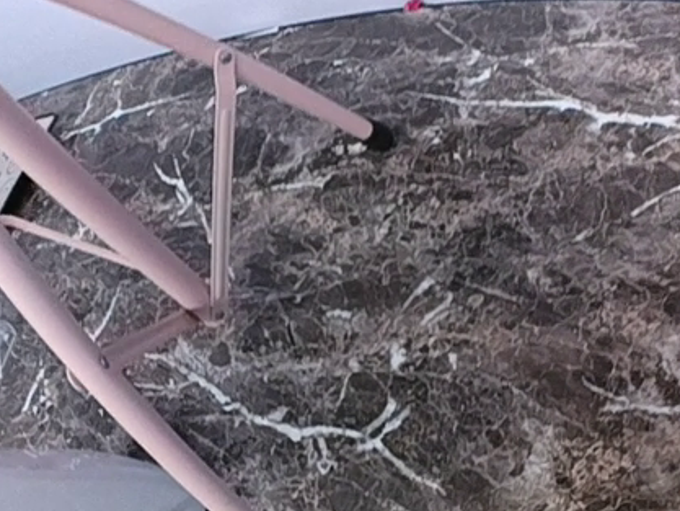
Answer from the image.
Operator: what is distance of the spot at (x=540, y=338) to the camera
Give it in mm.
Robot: around 276 millimeters
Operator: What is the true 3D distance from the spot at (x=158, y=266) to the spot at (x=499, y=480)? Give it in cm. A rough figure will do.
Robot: around 20 centimeters
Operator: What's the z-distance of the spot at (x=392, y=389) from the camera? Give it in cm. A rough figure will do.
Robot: around 29 centimeters
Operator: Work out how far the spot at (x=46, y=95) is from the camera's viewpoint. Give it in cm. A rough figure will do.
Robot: around 67 centimeters
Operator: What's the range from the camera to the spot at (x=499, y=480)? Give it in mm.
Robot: around 245 millimeters
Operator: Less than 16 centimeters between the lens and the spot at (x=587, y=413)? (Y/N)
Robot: N
